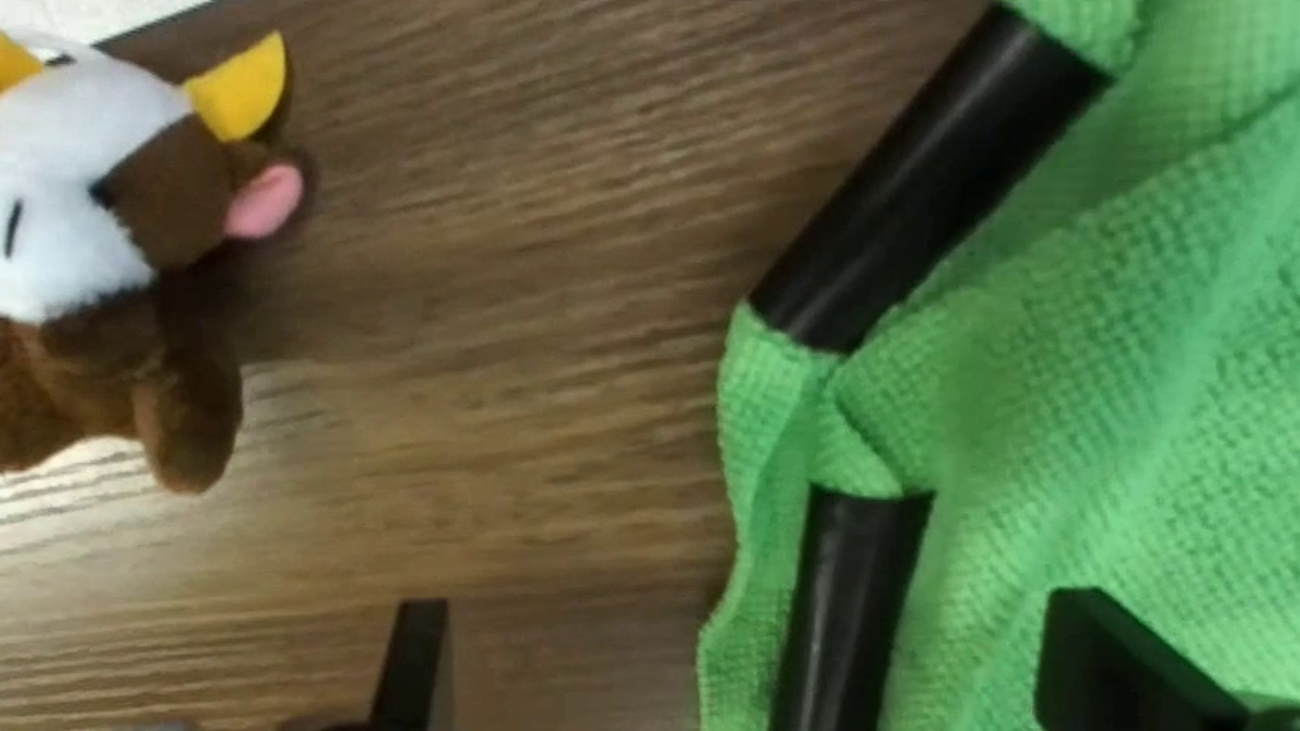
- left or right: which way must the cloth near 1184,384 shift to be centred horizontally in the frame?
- left
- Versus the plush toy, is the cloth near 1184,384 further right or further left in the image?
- right
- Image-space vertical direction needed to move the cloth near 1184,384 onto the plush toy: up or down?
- up
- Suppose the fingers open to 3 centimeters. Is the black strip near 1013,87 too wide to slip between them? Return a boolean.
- false
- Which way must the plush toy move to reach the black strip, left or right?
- right
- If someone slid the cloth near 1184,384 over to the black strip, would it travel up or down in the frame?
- up
